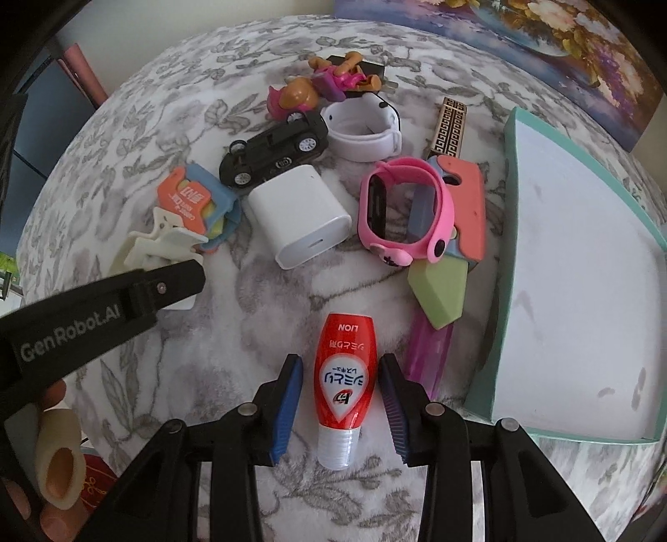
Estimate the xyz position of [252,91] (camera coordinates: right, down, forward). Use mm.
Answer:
(-85, -202, 186)

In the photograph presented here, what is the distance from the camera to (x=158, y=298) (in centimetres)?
9.0

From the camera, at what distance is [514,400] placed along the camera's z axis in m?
0.112

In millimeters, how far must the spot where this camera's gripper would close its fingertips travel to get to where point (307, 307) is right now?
34

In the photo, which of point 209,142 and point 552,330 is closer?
point 552,330

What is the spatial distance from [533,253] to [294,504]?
0.690ft

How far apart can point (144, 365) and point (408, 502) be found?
0.182m

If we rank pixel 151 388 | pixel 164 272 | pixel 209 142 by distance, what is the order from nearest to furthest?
pixel 164 272, pixel 151 388, pixel 209 142

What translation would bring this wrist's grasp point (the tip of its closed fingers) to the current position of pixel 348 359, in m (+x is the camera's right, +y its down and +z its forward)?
(0.003, -0.009, -0.025)

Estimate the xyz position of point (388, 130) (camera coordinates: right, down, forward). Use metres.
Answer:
(0.031, -0.099, 0.131)

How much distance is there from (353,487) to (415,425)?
7.5cm

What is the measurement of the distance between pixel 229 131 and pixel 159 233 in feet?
0.421

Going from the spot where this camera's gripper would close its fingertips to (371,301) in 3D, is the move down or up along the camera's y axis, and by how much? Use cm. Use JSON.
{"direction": "up", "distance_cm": 3.2}

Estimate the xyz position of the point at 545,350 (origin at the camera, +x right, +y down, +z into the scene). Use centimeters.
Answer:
(12.7, 3.5, 11.6)

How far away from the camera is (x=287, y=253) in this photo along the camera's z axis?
120 millimetres

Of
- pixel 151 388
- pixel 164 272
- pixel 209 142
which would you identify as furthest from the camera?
pixel 209 142

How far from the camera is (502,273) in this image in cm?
11.5

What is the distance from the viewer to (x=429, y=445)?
0.062 metres

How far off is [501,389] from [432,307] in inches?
2.65

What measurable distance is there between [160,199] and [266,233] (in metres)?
0.095

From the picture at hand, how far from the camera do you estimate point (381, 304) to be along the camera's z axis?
13.1 centimetres

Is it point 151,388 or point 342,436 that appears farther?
point 151,388

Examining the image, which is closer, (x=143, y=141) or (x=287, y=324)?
(x=287, y=324)

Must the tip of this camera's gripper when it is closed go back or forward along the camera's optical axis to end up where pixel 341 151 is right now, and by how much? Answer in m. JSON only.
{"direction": "forward", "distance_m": 0.019}

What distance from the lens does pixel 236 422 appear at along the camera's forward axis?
0.221 feet

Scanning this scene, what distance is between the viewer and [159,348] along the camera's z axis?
131 mm

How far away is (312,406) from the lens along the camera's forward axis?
120mm
